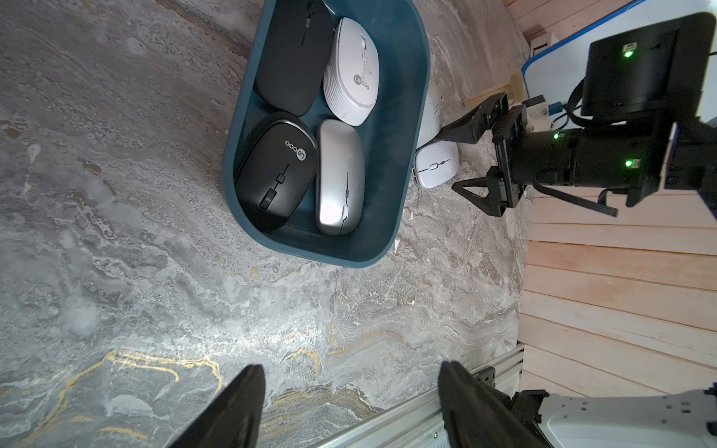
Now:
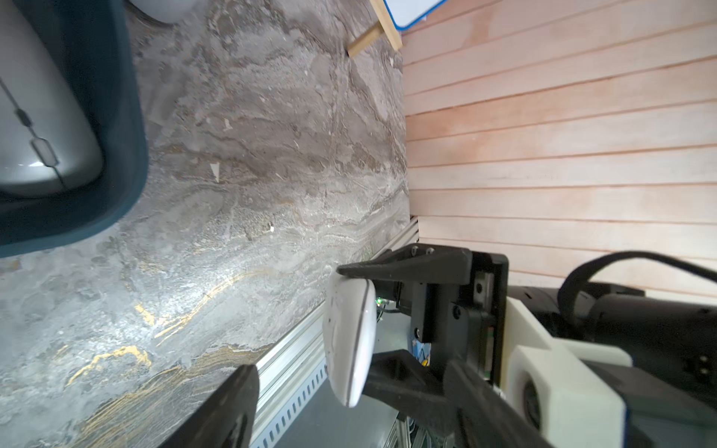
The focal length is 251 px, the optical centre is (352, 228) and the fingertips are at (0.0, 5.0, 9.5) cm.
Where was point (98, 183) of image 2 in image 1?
[351, 235]
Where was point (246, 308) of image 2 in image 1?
[378, 363]
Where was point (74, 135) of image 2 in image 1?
[356, 207]
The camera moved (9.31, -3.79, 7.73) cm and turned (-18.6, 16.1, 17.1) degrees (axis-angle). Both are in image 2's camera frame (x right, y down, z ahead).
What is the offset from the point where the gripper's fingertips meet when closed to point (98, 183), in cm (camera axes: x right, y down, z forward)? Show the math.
In image 1: (351, 235)
Lens distortion: small
Corrected for the turn = (351, 235) rotated by (18.6, -16.1, -17.1) degrees = (267, 162)
Disparity in x = 267 − 98 = 169 px
Pixels from centre = 267 − 352 = -85 px
Depth = (focal length × move right − pixels from centre × move ahead) / disparity = (251 × 9.31 − (-85) × 7.73) / 169 = (2336.81 − (-657.05)) / 169 = 2993.86 / 169 = 17.7 cm
Right of the camera = (x − centre x) × depth / focal length = (98 − 352) × 17.7 / 251 = -17.9 cm
Down from the camera = (y − centre y) × depth / focal length = (183 − 228) × 17.7 / 251 = -3.2 cm
Offset = (right, down, depth) − fingertips = (-17.9, -3.2, 17.7) − (0.0, 5.0, 9.5) = (-17.9, -8.2, 8.2) cm
Is that point where the fingertips would close? no
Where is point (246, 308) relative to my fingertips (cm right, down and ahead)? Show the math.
In image 1: (378, 363)
Lens distortion: small
Corrected for the turn = (378, 363) rotated by (18.6, -16.1, -17.1) degrees = (332, 269)
Disparity in x = 332 − 246 = 86 px
Pixels from centre = 332 − 352 = -20 px
Depth = (focal length × move right − pixels from centre × move ahead) / disparity = (251 × 9.31 − (-20) × 7.73) / 86 = (2336.81 − (-154.6)) / 86 = 2491.41 / 86 = 29.0 cm
Right of the camera ≈ -12.2 cm
Down from the camera ≈ 8.6 cm
Offset = (right, down, depth) − fingertips = (-12.2, 8.6, 29.0) − (0.0, 5.0, 9.5) = (-12.2, 3.6, 19.5) cm
Is that point where the fingertips would close? no
